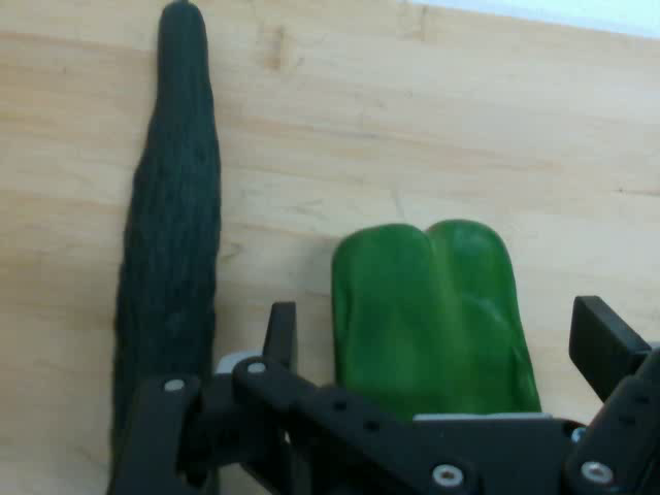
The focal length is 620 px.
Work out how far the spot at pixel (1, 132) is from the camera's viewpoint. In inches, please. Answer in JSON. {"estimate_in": 10.4}
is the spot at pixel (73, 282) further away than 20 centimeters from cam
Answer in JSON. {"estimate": true}
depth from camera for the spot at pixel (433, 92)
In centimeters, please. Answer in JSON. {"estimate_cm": 27.7}
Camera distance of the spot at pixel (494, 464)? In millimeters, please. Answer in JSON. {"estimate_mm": 105}
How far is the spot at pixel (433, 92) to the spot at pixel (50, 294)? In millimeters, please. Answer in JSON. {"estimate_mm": 180}
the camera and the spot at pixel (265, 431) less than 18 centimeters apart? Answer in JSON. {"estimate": true}
